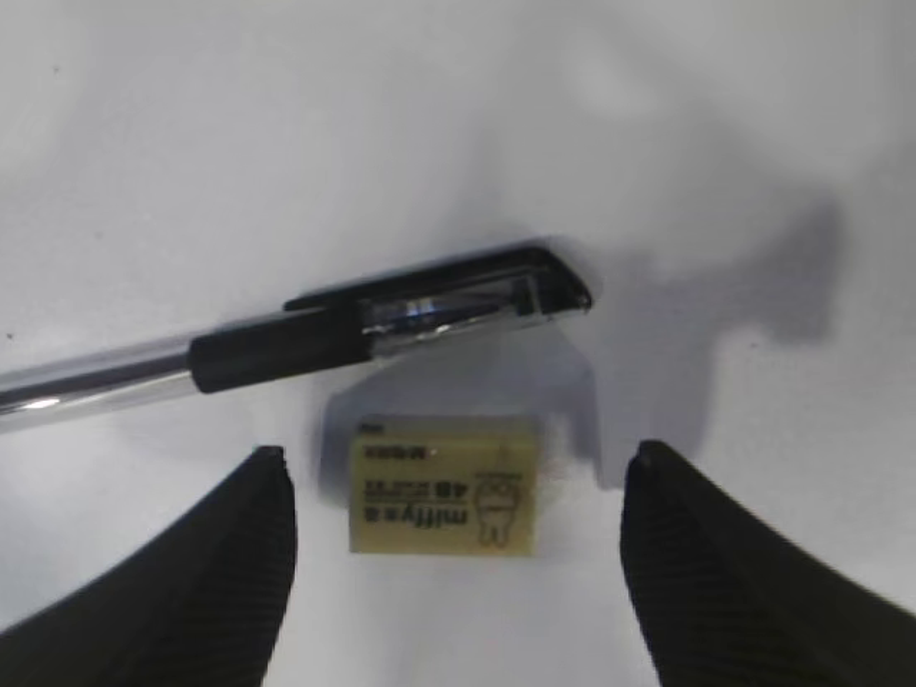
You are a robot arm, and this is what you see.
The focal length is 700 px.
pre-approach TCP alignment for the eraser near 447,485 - 0.1 cm left, then 0.2 cm down.
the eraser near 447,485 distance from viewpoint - 11.9 cm.
